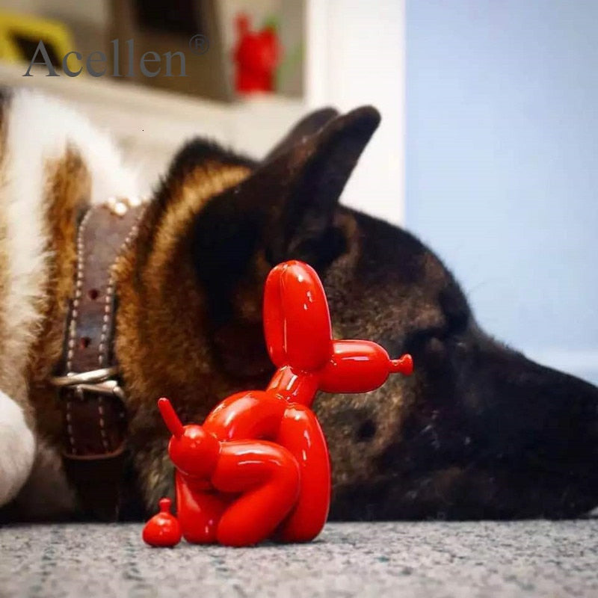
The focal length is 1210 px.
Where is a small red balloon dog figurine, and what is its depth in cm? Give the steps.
Location: (271, 427)
Edges: (213, 541), (323, 288)
Size in pixels = √((323 - 213)² + (541 - 288)²) = 276 px
Real size ≈ 16.0 cm
Depth = focal length × real size / size in pixels = 1210 × 16.0 / 276 = 70.1 cm
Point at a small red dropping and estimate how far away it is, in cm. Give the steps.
Location: (162, 527)
Edges: (158, 546), (168, 498)
Size in pixels = √((168 - 158)² + (546 - 498)²) = 49 px
Real size ≈ 2.8 cm
Depth = focal length × real size / size in pixels = 1210 × 2.8 / 49 = 69.1 cm
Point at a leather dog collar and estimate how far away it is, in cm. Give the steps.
Location: (95, 360)
Edges: (90, 515), (102, 205)
Size in pixels = √((102 - 90)² + (515 - 205)²) = 310 px
Real size ≈ 21.3 cm
Depth = focal length × real size / size in pixels = 1210 × 21.3 / 310 = 83.1 cm
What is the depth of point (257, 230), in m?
0.815
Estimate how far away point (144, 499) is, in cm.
84.5
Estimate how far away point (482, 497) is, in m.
0.839
